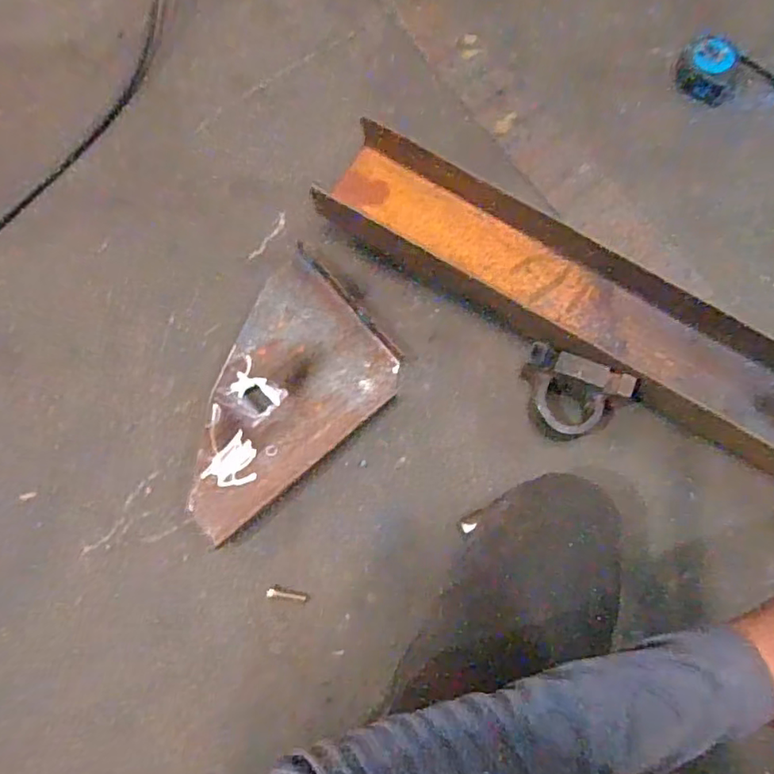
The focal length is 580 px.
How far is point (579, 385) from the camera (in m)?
0.66
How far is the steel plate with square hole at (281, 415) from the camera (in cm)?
74.3
